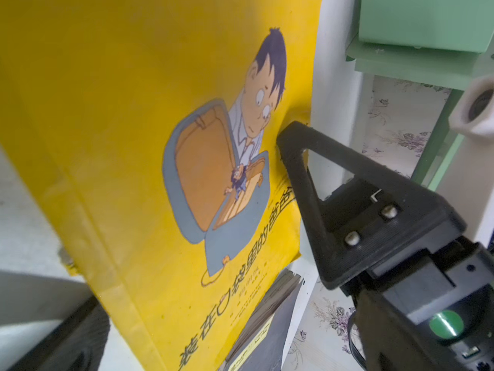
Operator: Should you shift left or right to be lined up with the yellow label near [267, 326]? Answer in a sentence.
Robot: I'd say right.
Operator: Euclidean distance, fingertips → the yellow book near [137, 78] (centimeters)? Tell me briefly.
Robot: Something like 8.0 centimetres.
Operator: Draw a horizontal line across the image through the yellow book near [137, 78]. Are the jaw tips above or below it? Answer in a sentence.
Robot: In the image, the jaw tips are below the yellow book near [137, 78].
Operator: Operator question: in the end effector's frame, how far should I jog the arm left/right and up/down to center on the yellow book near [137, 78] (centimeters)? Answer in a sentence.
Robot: Go 2.8 centimetres left and 7.4 centimetres up.
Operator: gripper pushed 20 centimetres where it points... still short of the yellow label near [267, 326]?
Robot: No.
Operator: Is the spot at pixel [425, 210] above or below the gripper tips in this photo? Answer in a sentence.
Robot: The spot at pixel [425, 210] appears above the gripper tips in the photo.
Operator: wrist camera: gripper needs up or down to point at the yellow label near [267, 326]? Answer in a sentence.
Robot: Move down in the image.
